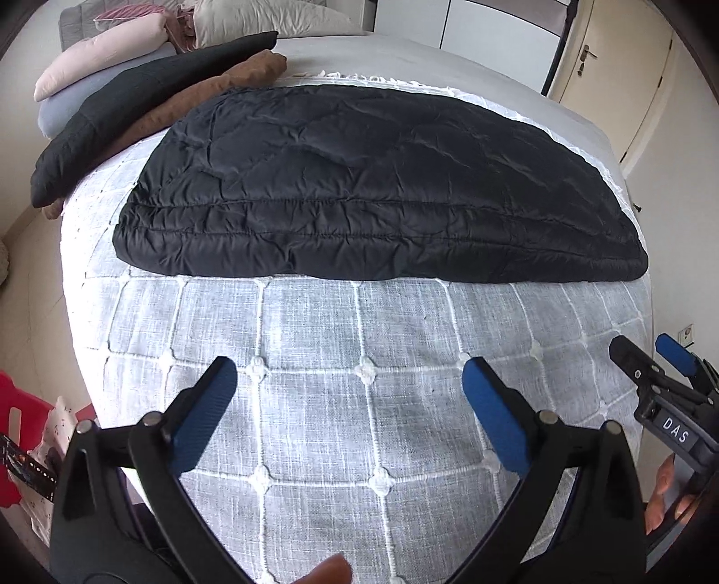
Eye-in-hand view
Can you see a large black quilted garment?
yes
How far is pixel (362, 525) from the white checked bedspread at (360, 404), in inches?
2.9
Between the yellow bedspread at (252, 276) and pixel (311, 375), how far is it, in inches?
no yellow bedspread visible
